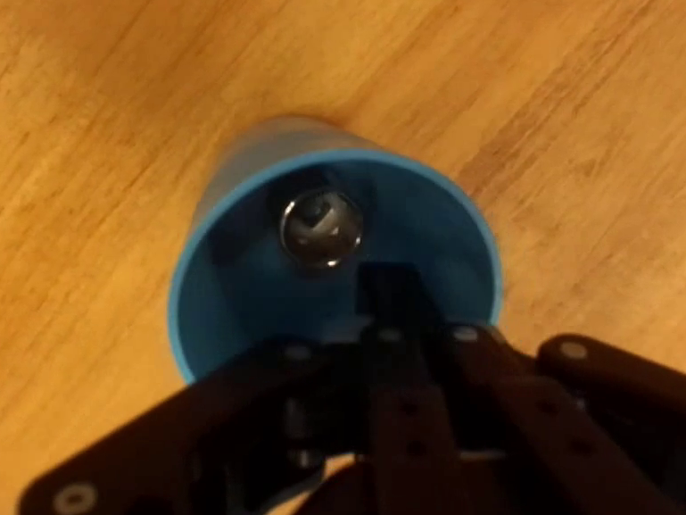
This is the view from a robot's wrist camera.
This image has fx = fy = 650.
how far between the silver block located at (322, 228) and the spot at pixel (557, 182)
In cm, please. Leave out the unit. 8.9
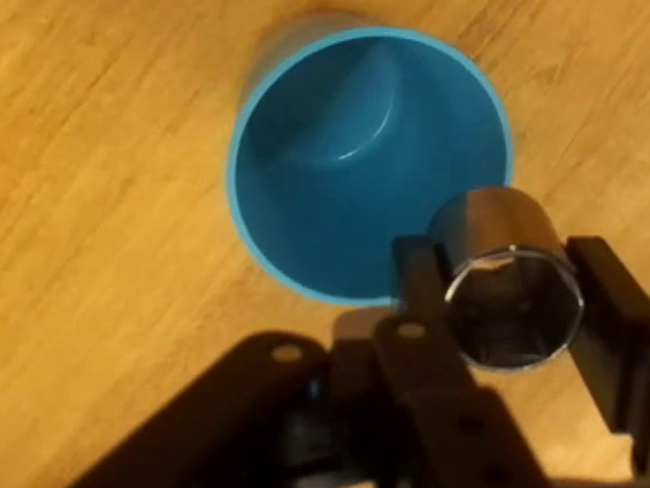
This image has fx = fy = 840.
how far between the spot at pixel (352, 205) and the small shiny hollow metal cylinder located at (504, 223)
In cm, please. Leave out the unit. 11.7
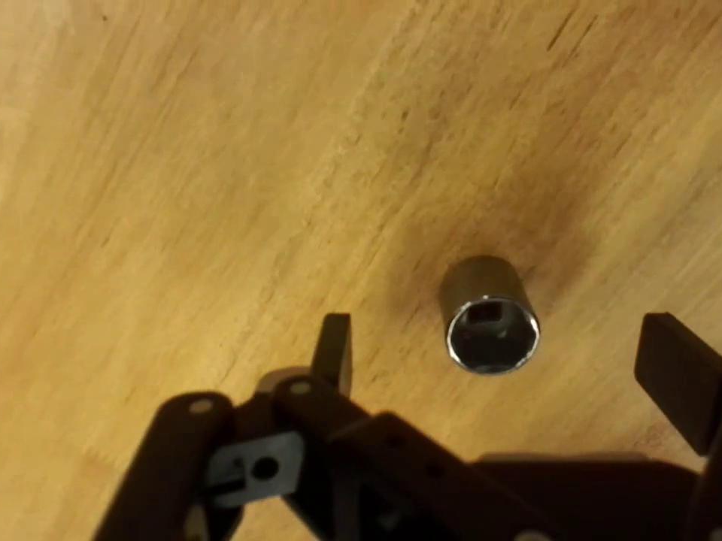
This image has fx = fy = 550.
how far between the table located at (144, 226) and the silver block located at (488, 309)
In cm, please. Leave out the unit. 11.0
